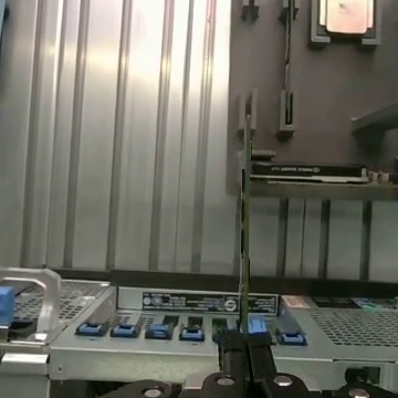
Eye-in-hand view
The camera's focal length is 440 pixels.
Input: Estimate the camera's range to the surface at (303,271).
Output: roughly 40.6 cm
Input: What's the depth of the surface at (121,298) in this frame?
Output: roughly 39.3 cm
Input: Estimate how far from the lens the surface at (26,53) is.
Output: roughly 40.9 cm
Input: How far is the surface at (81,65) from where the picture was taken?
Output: roughly 40.9 cm
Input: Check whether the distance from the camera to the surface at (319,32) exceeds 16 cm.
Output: yes
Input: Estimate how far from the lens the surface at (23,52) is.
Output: roughly 40.9 cm
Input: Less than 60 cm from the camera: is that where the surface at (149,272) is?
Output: yes
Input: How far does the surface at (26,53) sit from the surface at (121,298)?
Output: roughly 24.4 cm
